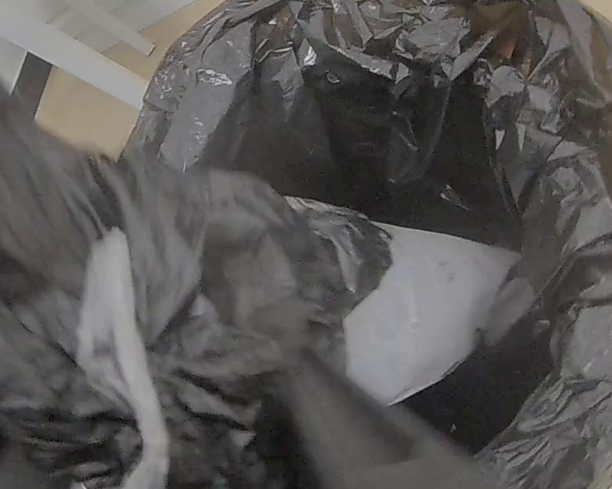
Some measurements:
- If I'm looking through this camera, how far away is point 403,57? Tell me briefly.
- 13.4 centimetres.
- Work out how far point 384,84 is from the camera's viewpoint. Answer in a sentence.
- It's 14.3 centimetres away.
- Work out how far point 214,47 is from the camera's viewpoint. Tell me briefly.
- 15.3 centimetres.
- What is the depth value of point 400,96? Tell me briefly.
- Looks like 14.4 centimetres.
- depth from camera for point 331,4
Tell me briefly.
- 13.7 centimetres.
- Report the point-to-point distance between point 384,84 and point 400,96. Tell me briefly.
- Estimated: 0.7 centimetres.
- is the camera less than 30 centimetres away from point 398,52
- yes
